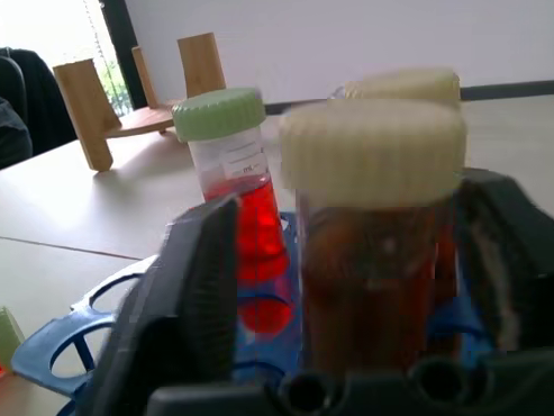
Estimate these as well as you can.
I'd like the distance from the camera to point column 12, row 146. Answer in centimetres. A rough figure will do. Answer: 102
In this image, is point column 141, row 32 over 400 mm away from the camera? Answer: yes
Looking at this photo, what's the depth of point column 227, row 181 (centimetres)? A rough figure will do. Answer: 16
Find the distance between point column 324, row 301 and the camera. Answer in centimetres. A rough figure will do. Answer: 9
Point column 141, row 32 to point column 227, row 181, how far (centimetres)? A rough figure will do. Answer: 83
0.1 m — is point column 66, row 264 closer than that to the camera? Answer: no
